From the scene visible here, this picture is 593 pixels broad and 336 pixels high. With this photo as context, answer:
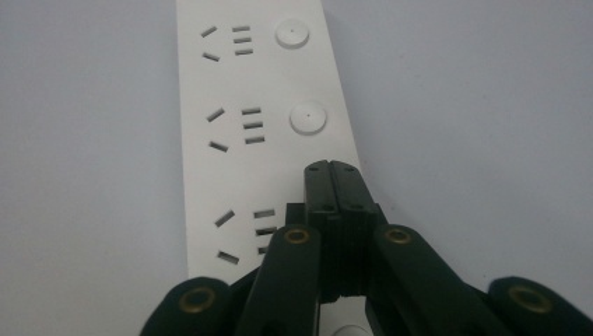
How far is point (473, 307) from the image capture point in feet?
0.161

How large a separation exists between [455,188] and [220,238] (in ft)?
0.364

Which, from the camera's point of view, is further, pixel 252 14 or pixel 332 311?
pixel 252 14

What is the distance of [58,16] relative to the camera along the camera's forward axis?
17.2 centimetres

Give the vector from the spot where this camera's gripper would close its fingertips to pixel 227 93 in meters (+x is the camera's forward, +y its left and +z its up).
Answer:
(0.011, 0.037, 0.037)

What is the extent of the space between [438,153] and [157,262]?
141 millimetres

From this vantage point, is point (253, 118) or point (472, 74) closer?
point (253, 118)

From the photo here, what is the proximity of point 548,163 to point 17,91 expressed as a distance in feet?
0.895

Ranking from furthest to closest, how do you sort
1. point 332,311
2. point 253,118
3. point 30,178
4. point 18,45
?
1. point 18,45
2. point 30,178
3. point 253,118
4. point 332,311

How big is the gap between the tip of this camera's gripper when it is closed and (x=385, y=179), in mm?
47

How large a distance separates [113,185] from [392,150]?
0.441 feet

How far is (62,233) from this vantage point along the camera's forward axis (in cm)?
13.4

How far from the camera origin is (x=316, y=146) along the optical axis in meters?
0.116

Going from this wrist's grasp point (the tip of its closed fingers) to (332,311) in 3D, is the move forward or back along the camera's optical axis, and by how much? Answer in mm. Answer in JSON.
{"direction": "back", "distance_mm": 29}

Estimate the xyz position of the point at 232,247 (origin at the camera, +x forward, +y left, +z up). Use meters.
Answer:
(0.104, 0.022, -0.027)

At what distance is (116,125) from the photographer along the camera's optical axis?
15.2cm

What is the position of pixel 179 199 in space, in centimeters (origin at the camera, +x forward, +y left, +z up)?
(14.1, 5.4, -1.5)

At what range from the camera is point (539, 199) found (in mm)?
144

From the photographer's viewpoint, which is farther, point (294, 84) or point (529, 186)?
point (529, 186)

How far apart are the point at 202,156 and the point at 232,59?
0.044m

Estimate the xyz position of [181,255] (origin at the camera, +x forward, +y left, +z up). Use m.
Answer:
(0.133, 0.050, -0.038)

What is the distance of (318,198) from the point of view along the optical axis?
0.249 feet

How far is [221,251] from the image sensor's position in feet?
0.340

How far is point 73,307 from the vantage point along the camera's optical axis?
0.125 m

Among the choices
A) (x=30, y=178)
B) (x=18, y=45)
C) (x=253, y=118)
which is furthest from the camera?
(x=18, y=45)

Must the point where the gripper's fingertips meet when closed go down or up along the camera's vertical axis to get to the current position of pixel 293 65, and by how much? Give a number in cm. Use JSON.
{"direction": "up", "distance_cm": 5.0}

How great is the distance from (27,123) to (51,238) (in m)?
0.062
